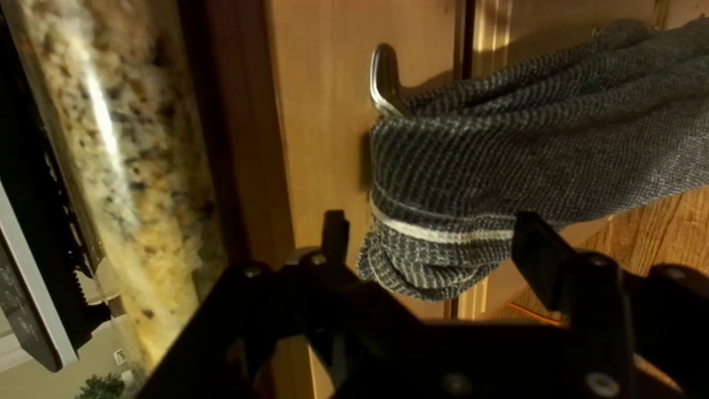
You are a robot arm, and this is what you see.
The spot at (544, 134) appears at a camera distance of 18.6 cm.
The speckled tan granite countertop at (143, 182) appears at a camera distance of 11.2 cm.
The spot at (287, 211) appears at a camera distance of 17.2 cm.
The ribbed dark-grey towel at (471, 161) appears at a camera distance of 17.3 cm.
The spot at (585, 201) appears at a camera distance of 21.6 cm.
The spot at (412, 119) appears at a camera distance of 16.9 cm.
